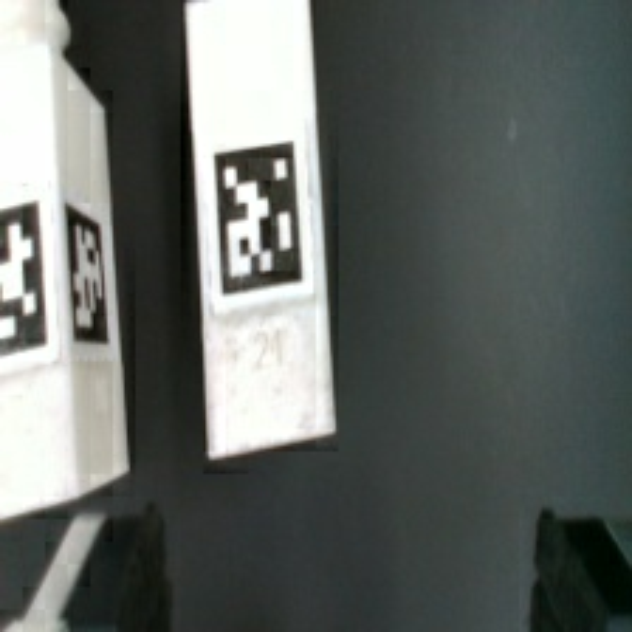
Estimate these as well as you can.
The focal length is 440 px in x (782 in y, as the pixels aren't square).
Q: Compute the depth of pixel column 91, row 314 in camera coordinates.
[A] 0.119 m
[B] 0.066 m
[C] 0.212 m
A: A
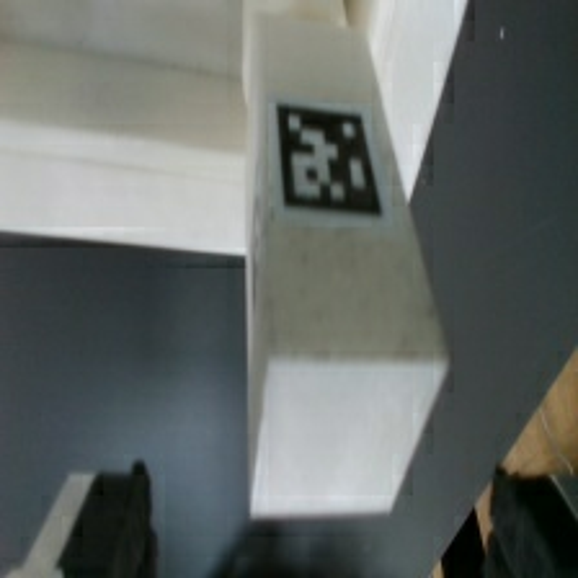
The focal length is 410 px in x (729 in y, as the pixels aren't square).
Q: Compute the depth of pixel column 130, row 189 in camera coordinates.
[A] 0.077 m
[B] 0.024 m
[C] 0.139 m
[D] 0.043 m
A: C
